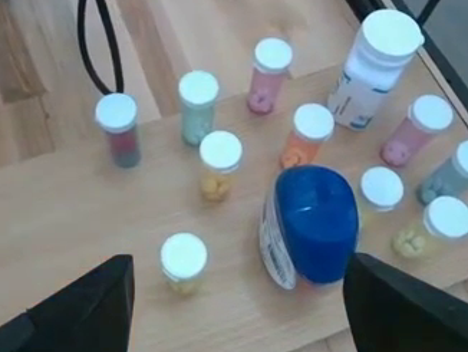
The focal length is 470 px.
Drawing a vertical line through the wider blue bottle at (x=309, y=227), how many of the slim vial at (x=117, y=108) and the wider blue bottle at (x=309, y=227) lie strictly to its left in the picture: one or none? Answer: one
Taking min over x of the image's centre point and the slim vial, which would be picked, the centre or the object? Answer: the object
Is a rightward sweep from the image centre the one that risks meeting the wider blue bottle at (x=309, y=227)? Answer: yes
